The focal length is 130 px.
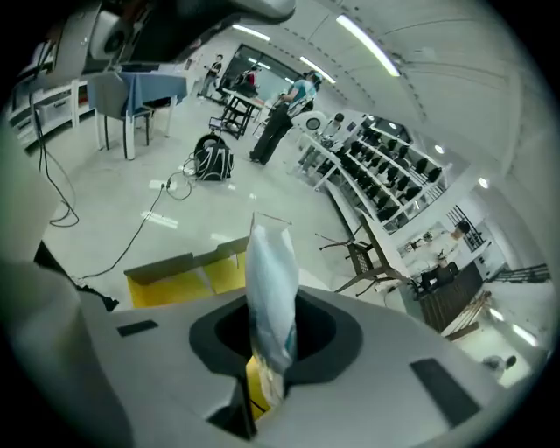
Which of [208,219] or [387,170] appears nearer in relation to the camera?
[208,219]

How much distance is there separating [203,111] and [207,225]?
330.4 centimetres

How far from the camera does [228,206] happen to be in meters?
1.156

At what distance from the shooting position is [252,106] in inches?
77.59

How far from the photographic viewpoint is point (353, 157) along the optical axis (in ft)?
8.247

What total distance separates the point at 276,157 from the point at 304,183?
0.823m

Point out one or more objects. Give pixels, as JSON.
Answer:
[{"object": "crumpled pale bag", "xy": [269, 281]}, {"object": "open yellow box", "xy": [167, 281]}]

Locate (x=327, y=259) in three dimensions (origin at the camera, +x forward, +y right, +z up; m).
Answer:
(1.502, 0.563, -0.467)

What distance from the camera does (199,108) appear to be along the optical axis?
2.338 metres

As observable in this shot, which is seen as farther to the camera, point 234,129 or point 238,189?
point 234,129

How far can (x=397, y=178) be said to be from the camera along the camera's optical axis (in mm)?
1647

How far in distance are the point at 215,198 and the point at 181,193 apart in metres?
0.301

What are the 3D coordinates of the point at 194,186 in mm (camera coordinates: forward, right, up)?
(1054, -786, 310)

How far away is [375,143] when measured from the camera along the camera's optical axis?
2.256 m

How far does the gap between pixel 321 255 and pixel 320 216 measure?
0.764 meters

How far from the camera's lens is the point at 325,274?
1.336 metres

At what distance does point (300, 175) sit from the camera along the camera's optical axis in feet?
9.081
